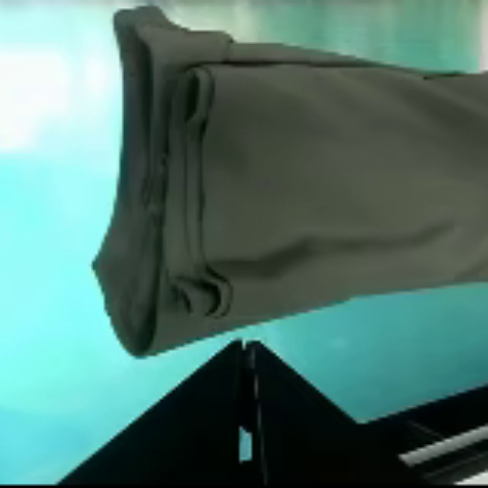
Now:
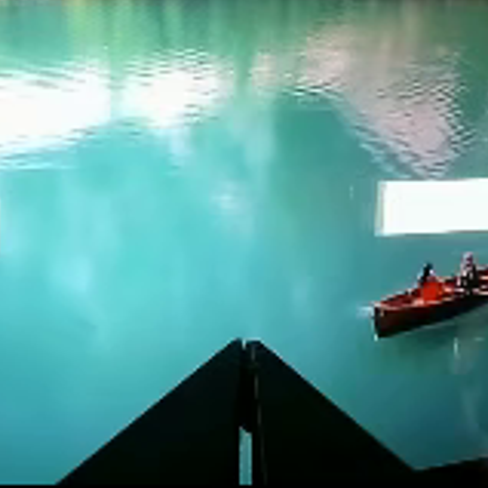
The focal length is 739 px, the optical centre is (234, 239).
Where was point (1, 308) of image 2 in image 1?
out of view
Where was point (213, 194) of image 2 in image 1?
[60, 194]
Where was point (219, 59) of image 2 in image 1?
[54, 59]
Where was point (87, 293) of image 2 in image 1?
out of view
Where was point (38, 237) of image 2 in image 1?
out of view
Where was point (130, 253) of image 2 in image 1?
out of view
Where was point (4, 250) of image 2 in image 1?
out of view
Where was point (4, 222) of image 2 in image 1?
out of view
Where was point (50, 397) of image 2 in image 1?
out of view
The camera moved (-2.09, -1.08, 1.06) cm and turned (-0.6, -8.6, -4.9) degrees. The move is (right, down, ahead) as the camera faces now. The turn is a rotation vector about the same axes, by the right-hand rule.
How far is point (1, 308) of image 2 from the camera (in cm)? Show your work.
In image 1: out of view, so can't triangulate
Estimated depth ≈ 39.8 cm
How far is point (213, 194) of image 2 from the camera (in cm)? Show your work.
In image 1: (60, 194)
Lens distortion: small
Without the rotation = (60, 194) rotated by (0.6, 8.6, 4.9) degrees = (178, 178)
Parallax in x = 178 - 213 = -35 px
Pixels from centre = 178 - 234 = -56 px
Depth = (focal length * move right - pixels from centre * move ahead) / parallax = (739 * (-2.09) - (-56) * 1.06) / (-35) = (-1544.51 - (-59.36)) / (-35) = -1485.15 / (-35) = 42.4 cm
